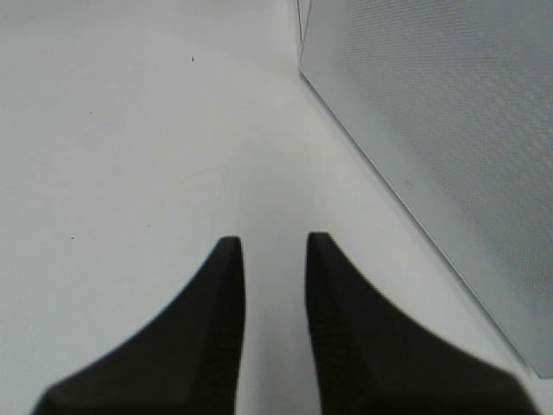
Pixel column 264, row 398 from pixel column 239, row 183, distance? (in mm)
173 mm.
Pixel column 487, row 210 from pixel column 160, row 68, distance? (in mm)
339 mm.
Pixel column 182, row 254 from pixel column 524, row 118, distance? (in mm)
250 mm.
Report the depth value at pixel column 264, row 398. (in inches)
11.4 in.
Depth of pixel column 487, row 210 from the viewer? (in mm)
280 mm.
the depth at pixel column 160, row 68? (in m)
0.449 m.
